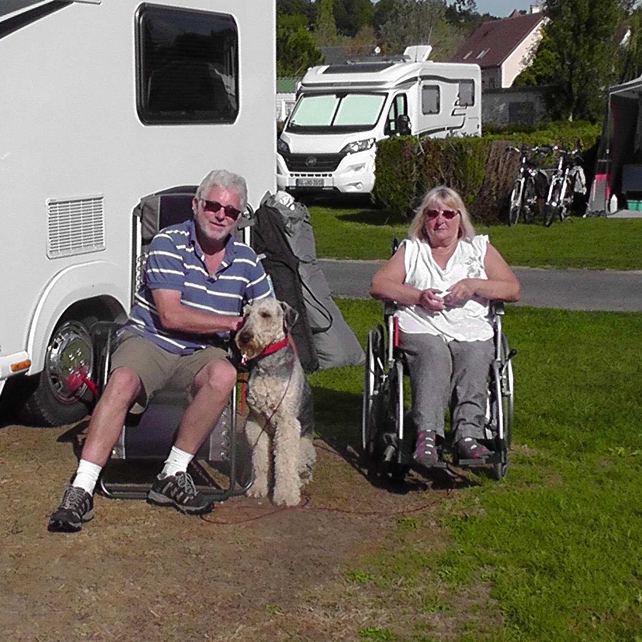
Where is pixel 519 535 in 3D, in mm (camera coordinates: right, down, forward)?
(772, 834, 4387)

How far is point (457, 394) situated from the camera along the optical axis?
4.92 meters

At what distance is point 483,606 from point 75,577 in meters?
1.43

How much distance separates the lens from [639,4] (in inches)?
1241

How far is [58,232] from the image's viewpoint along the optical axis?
17.9ft

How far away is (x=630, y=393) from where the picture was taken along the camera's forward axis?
6.49 metres

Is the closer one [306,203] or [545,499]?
[545,499]

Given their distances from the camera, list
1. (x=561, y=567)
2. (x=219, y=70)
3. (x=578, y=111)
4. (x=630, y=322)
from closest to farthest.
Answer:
1. (x=561, y=567)
2. (x=219, y=70)
3. (x=630, y=322)
4. (x=578, y=111)

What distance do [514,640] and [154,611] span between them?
3.84 ft

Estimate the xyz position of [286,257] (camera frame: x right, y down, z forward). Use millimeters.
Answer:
(-186, -346, 6111)

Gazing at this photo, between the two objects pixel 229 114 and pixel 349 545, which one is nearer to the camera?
pixel 349 545

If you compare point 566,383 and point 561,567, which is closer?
point 561,567

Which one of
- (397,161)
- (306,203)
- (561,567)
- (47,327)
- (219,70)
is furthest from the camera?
(306,203)

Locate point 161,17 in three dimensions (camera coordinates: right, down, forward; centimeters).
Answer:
(-87, -165, 612)

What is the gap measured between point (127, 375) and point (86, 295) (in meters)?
1.13

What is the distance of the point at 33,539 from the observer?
4.36 metres

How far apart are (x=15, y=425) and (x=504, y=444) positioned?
267 centimetres

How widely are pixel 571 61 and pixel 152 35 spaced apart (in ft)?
88.6

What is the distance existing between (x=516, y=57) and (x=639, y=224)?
51267 millimetres

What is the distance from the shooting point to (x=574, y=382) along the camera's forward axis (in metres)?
6.77

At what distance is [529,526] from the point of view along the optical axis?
4481 mm

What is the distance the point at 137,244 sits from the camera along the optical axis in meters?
6.01

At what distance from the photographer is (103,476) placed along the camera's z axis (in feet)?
16.1
